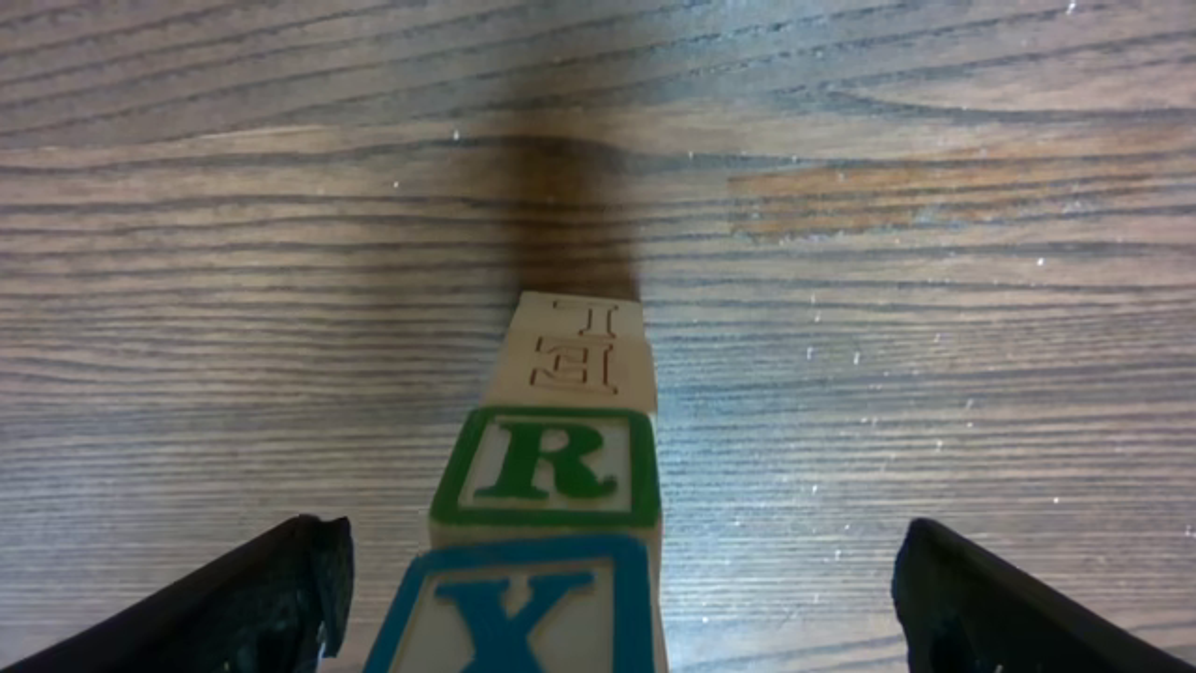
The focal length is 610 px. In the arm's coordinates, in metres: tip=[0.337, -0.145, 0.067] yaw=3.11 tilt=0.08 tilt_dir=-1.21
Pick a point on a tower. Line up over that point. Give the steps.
Tower: at (557, 490)
Going straight down, the gripper lands at: (605, 360)
Offset right in the image ≈ -0.006 m
Offset up in the image ≈ 0.018 m, ignoring height (the point only appears below the landing spot because of the viewpoint)
Image right, in the arm's axes = (cos(yaw), sin(yaw)) = (cos(3.11), sin(3.11)) = (-1.000, 0.032)
Image up, in the arm's axes = (-sin(yaw), cos(yaw)) = (-0.032, -1.000)
Move = offset right × image right + offset up × image up = -0.006 × (-1.000, 0.032) + 0.018 × (-0.032, -1.000) = (0.005, -0.018) m
Target = tip + move = (0.337, -0.145) + (0.005, -0.018) = (0.342, -0.163) m
Length of the move = √(0.005² + (-0.018)²) = 0.019 m
Already lined up (within 0.02 m)? 0.019 < 0.02, so yes
